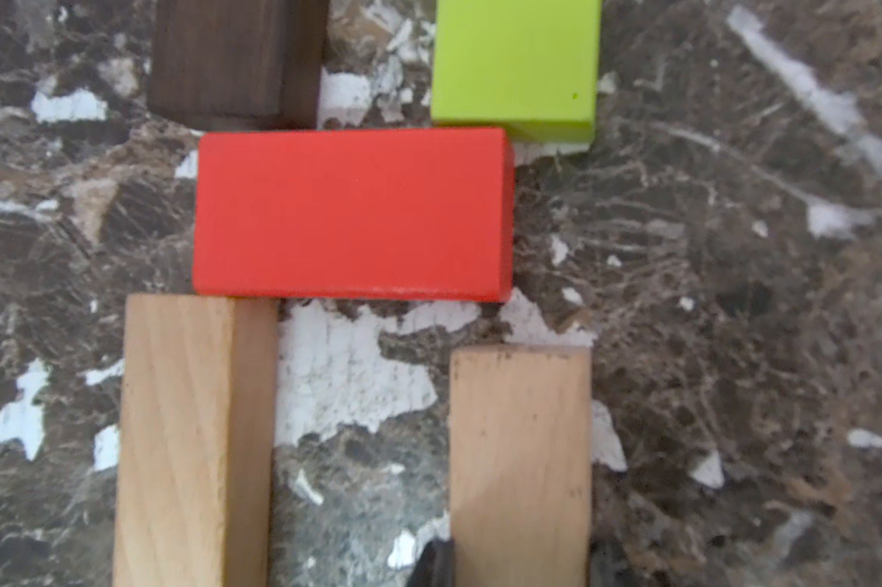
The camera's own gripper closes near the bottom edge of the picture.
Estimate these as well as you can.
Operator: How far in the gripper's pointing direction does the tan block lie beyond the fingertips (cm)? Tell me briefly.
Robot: 0.9 cm more.
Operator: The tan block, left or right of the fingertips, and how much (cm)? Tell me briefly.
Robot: 6.3 cm to the left, approximately.
